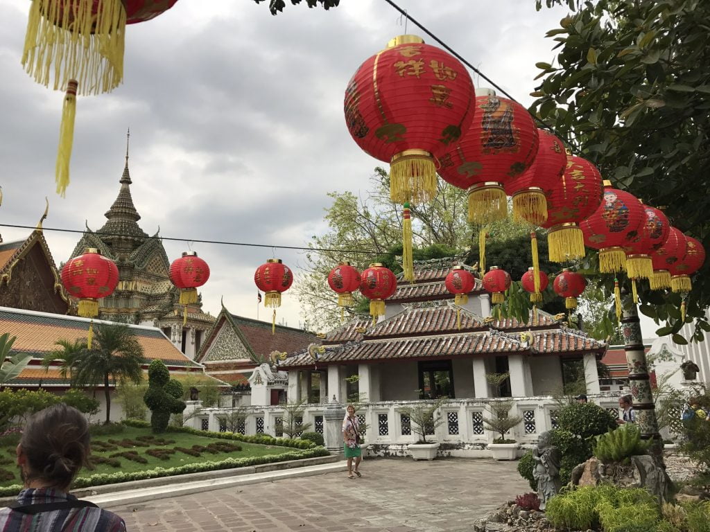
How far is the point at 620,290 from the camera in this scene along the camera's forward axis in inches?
309

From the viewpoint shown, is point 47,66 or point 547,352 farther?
point 547,352

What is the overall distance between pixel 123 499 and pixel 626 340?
877 centimetres

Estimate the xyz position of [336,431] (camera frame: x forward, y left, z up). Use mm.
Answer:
(14766, 538, -4842)

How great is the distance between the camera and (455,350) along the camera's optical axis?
53.0ft

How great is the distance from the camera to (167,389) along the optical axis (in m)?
16.9

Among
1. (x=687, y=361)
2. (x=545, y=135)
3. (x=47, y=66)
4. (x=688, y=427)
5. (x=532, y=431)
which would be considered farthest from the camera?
(x=687, y=361)

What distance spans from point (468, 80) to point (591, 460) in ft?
17.5

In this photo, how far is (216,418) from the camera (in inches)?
693

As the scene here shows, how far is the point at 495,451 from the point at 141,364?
588 inches

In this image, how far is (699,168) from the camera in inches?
236

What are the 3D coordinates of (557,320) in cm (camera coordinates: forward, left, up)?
(1698, -683, -183)

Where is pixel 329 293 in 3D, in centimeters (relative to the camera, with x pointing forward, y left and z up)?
(2734, 137, -148)

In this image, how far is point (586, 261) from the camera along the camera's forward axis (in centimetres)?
862

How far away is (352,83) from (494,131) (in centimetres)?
111

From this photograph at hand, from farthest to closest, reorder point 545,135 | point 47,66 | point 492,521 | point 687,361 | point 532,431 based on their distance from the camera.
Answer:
point 687,361, point 532,431, point 492,521, point 545,135, point 47,66

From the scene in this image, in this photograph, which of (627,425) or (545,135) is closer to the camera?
(545,135)

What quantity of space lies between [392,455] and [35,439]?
45.9ft

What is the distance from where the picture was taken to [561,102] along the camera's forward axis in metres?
6.03

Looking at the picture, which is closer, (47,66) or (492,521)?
(47,66)

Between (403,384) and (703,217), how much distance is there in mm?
13503

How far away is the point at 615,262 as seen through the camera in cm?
576

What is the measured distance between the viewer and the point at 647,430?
6805 mm
